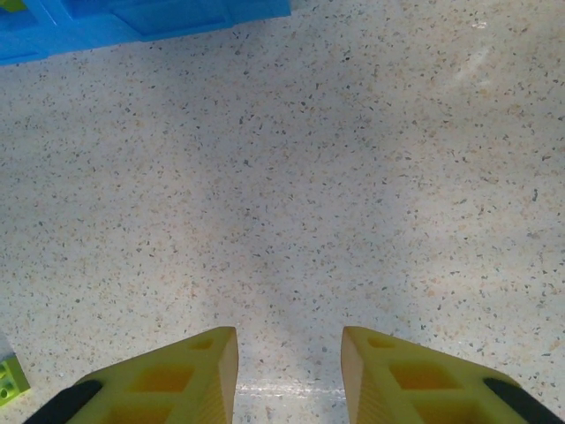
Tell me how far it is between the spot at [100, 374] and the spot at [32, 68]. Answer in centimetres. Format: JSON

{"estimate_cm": 33.9}

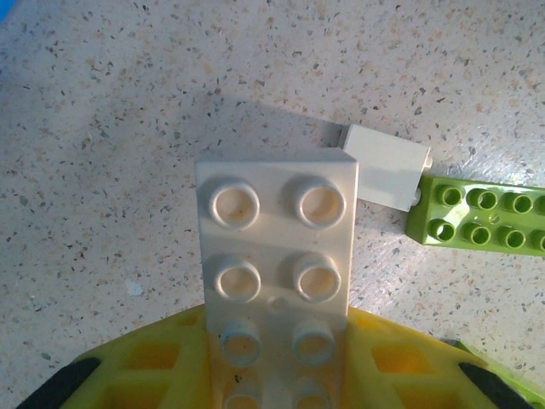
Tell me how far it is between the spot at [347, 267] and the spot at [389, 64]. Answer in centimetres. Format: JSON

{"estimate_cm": 12.5}

